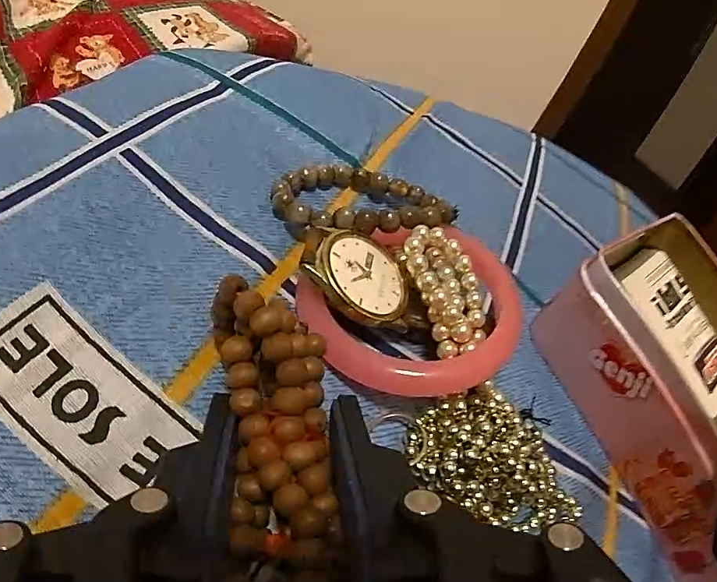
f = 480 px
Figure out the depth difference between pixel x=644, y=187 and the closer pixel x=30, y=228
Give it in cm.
257.6 centimeters
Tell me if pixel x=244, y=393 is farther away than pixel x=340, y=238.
No
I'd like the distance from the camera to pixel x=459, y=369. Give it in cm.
13.9 centimeters
